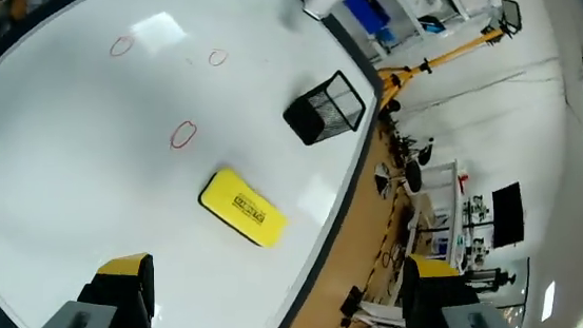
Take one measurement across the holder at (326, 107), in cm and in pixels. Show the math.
True span ~ 12.1 cm
Edge pixels: (296, 134), (357, 93)
Span in the image = sqrt((357 - 296)**2 + (134 - 93)**2) = 73 px
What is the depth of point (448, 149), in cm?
223.3
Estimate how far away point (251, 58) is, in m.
0.348
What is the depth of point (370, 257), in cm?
170.4
